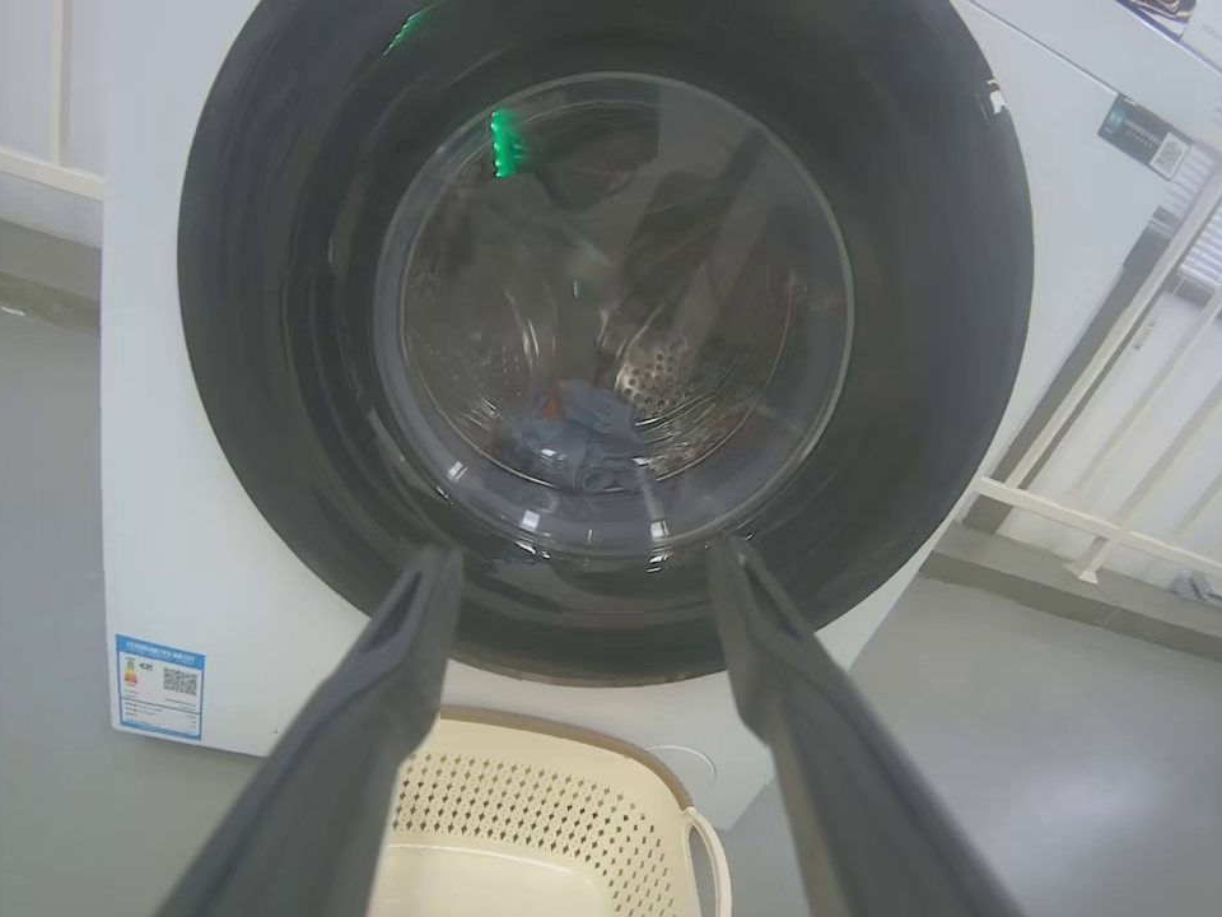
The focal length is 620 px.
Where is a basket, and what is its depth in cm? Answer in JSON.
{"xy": [544, 819], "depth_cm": 53.2}
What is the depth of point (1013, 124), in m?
0.306
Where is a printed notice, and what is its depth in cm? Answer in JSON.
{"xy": [159, 670], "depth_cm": 46.9}
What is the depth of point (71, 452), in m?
0.772
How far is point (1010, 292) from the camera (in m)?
0.332
